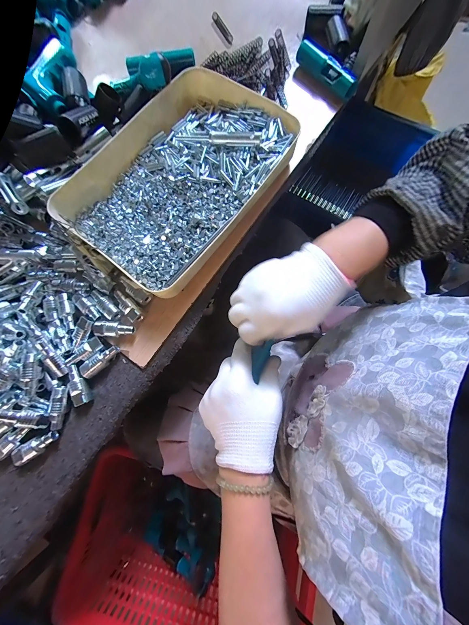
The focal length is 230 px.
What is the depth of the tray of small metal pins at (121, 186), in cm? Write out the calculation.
Endpoints: (248, 89), (107, 261)
True span: about 33.7 cm
Apparent span = sqrt((248 - 107)^2 + (261 - 89)^2) = 222 px
Depth = focal length * true span / apparent span = 230 * 33.7 / 222 = 34.9 cm
